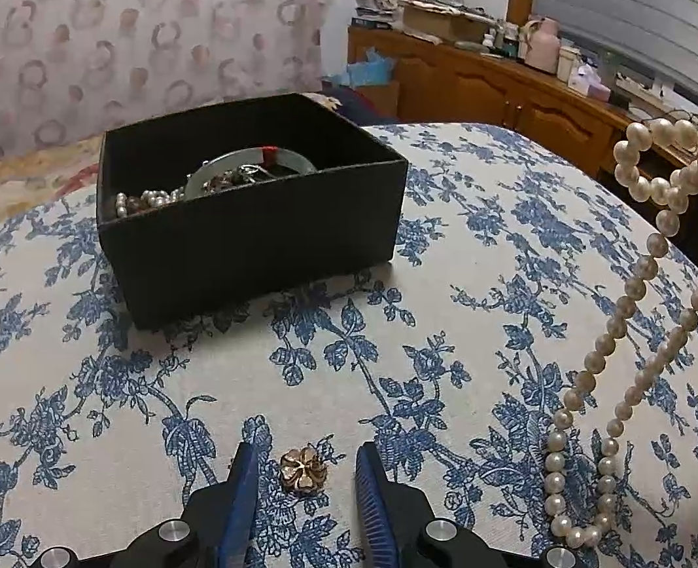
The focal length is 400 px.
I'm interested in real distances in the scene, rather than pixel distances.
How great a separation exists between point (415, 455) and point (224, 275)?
10.2 centimetres

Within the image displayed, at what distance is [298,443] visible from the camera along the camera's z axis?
0.418 feet

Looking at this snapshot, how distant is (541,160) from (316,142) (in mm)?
256

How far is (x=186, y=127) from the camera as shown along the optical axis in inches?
8.82

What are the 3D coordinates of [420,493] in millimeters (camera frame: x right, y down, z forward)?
(19, 50, 88)

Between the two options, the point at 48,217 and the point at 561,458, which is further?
the point at 48,217

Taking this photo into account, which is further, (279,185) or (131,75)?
(131,75)

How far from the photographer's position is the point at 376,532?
0.08 meters

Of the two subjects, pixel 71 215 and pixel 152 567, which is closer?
pixel 152 567

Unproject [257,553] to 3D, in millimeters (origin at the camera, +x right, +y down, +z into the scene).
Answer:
(-26, 79, 97)

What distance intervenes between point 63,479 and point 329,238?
0.14 m

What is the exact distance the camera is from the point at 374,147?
0.19 metres

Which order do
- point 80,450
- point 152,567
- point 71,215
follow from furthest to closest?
point 71,215
point 80,450
point 152,567

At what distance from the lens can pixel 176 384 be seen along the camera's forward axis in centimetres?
14.0

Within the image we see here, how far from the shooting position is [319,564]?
0.318 ft

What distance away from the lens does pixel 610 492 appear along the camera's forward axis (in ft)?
0.39

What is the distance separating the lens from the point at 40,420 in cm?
11.8

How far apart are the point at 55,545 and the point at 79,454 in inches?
1.42

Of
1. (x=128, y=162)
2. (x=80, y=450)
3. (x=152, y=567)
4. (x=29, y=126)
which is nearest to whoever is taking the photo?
(x=152, y=567)

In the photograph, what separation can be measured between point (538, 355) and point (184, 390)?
153 mm

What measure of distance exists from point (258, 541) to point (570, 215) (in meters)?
0.30

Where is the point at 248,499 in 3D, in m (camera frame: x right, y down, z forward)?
(-0.026, 0.056, 0.092)

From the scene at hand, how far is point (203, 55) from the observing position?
165.8cm
